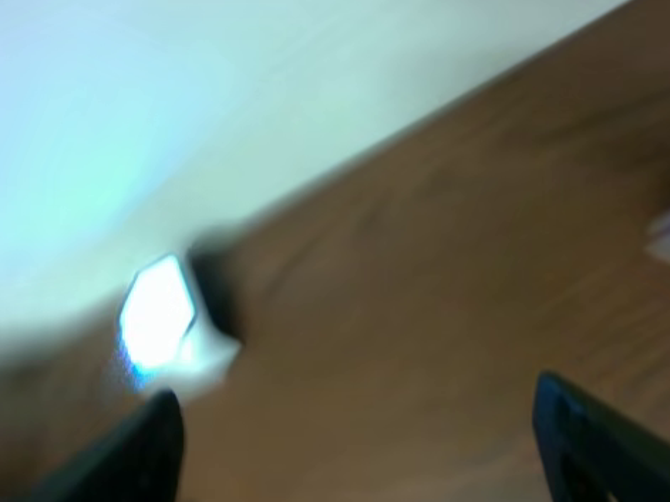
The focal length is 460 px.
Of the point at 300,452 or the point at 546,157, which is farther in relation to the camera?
the point at 300,452

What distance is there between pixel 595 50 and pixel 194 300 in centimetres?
46.0

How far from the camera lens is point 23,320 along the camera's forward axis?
2.265 ft

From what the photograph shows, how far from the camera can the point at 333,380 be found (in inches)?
17.89

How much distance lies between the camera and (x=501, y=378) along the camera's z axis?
0.377 metres

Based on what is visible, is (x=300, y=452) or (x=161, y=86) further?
(x=300, y=452)

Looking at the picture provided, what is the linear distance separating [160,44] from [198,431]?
0.399 metres

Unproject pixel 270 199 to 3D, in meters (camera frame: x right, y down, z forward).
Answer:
(-0.077, -0.062, 0.561)

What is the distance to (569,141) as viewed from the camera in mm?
406

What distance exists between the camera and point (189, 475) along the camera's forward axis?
510 millimetres

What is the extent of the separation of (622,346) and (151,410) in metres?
0.362

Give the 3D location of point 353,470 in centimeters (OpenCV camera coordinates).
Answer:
(1.7, 19.9, 41.8)

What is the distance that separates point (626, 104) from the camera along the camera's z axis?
0.391 metres

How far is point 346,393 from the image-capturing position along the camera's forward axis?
0.444m

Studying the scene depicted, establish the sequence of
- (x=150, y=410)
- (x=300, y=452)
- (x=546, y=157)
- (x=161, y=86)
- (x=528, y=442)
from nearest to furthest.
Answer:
(x=150, y=410) → (x=528, y=442) → (x=161, y=86) → (x=546, y=157) → (x=300, y=452)

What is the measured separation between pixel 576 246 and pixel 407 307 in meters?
0.156

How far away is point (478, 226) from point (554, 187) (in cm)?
7.3

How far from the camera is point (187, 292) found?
1.589 feet

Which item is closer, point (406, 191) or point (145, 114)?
point (145, 114)

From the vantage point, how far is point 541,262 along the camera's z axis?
389 millimetres

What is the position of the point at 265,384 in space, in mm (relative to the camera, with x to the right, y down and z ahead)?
(-74, 142, 494)

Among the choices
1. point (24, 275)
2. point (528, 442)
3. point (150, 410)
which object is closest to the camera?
point (150, 410)

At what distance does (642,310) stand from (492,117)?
0.222m
